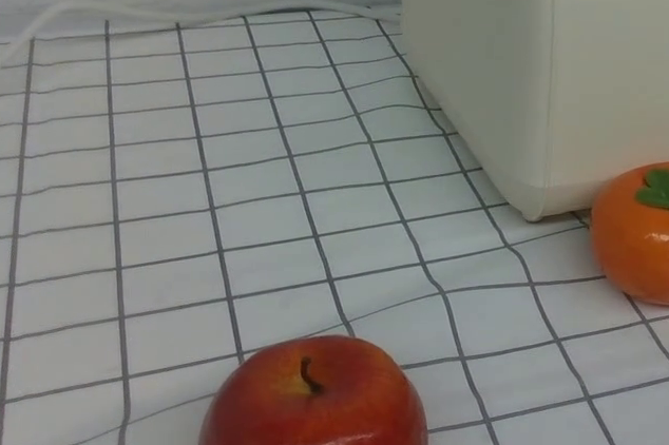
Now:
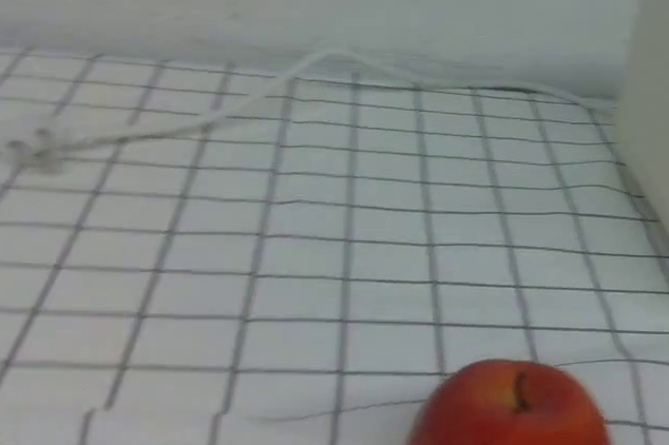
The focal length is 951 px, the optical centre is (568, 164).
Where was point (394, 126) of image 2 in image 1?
[157, 76]
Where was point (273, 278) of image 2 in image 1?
[35, 284]
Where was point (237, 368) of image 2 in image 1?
[5, 399]
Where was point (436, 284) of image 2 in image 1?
[223, 252]
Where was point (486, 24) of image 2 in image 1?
out of view
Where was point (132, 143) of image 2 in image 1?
out of view
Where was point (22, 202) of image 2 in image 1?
out of view
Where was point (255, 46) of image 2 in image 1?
out of view
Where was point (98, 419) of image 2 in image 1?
out of view
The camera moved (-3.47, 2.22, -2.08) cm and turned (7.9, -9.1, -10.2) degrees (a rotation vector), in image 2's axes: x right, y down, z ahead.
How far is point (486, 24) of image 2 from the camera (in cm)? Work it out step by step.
In image 1: out of view, so can't triangulate
Estimated depth: about 79.9 cm
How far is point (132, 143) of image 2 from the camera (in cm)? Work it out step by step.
In image 1: out of view, so can't triangulate
Estimated depth: about 59.7 cm
